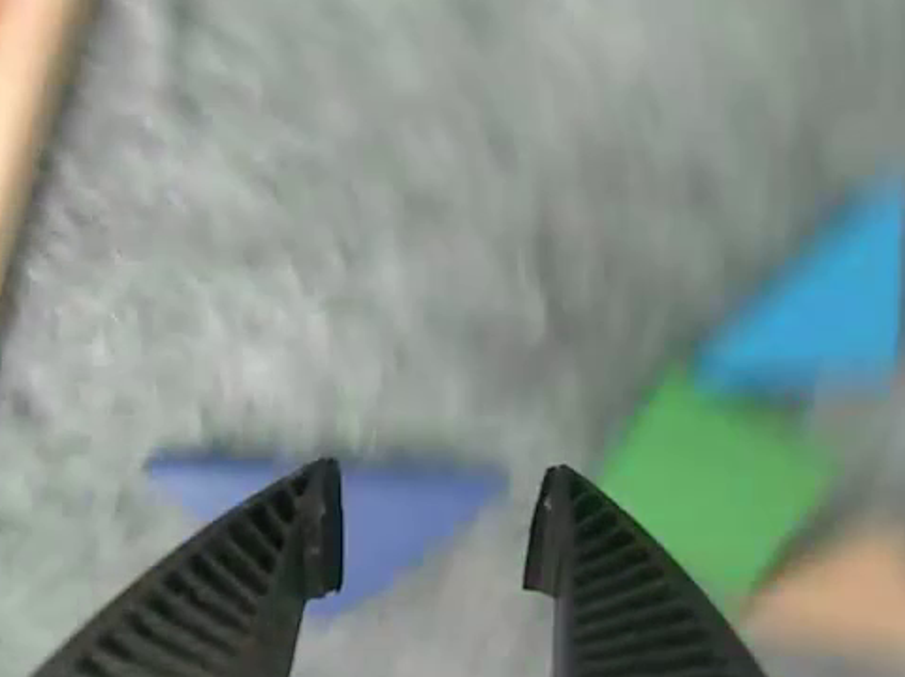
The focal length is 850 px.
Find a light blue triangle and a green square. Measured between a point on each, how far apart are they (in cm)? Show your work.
Light blue triangle: pixel (817, 307), depth ≈ 14.9 cm
Green square: pixel (714, 478), depth ≈ 15.7 cm
Difference in the image plane ≈ 3.5 cm
Depth difference = 15.7 - 14.9 = 0.8 cm
Total distance = sqrt(difference in the image plane^2 + depth difference^2) = sqrt(3.5^2 + 0.8^2) = 3.6 cm
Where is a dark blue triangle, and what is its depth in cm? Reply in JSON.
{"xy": [397, 514], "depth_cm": 16.7}
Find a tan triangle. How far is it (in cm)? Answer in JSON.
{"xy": [855, 591], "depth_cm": 16.4}
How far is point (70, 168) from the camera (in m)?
0.15
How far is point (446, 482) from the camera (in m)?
0.17
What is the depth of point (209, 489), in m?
0.17
